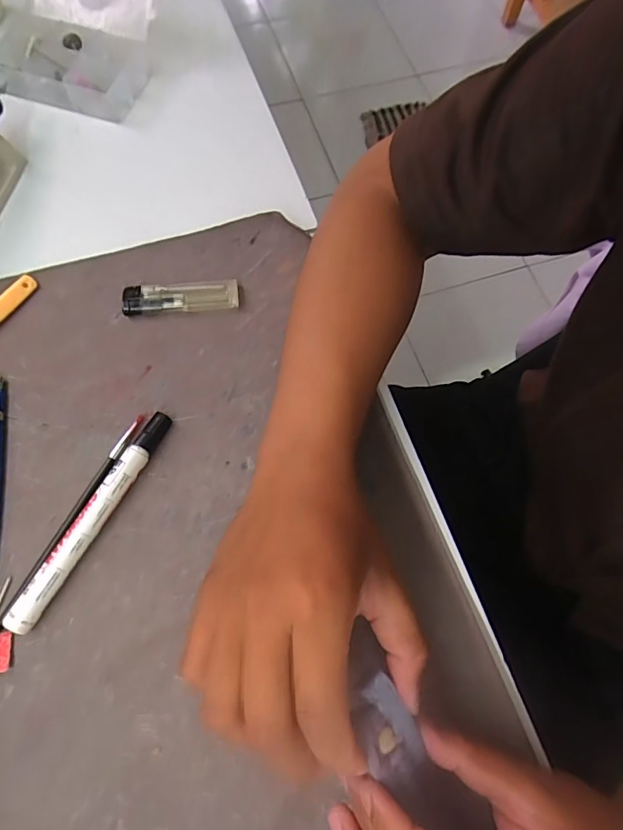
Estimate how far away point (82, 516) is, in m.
0.282
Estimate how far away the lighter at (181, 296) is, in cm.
34.8
